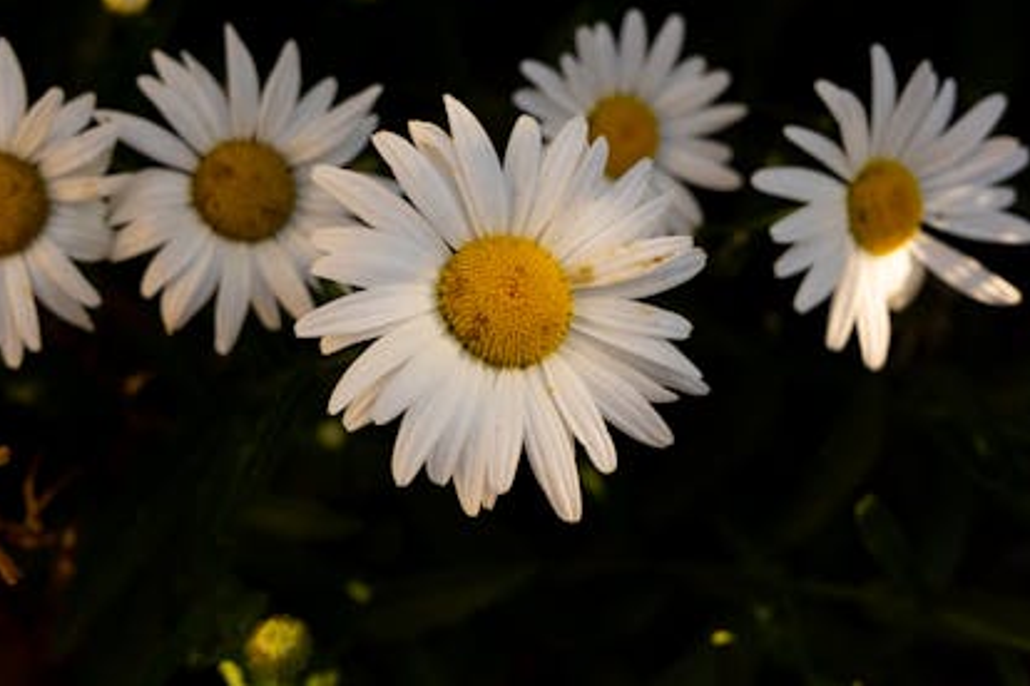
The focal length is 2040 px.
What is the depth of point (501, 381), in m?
0.300
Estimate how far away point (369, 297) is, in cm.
28.7
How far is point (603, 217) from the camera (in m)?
0.303
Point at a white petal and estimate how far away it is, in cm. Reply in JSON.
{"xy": [551, 451], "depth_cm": 29.8}
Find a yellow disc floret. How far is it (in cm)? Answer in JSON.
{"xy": [506, 301], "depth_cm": 29.8}
